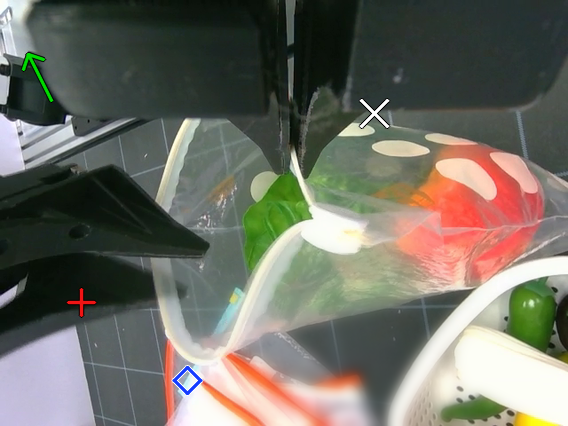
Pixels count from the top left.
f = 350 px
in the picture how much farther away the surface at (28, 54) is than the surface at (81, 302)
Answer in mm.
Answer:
250
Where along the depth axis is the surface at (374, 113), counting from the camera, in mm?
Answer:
351
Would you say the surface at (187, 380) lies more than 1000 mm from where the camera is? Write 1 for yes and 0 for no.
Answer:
0
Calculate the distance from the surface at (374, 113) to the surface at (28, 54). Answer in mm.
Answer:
434
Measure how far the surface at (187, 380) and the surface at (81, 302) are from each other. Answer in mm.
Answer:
400
